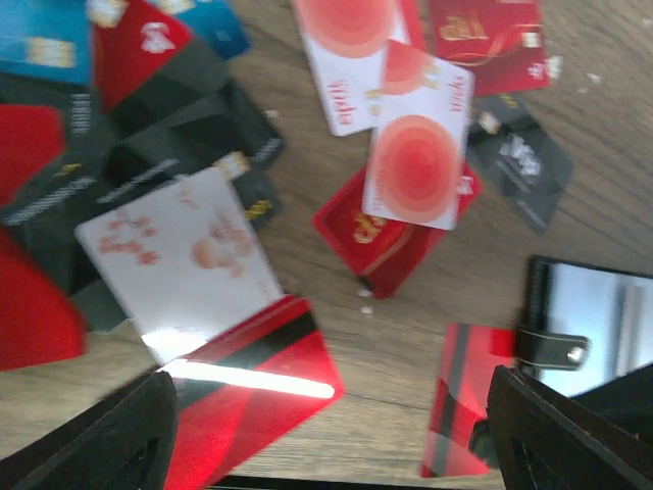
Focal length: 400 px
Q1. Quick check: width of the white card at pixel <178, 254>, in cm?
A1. Somewhere near 5.6 centimeters.

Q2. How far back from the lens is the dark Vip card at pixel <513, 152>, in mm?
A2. Maybe 231 millimeters.

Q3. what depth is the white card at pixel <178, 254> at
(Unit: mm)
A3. Its depth is about 152 millimeters.

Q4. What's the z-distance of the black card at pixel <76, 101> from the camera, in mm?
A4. That's 133 millimeters.

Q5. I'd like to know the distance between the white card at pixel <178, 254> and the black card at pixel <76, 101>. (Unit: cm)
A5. Close to 6.2 centimeters.

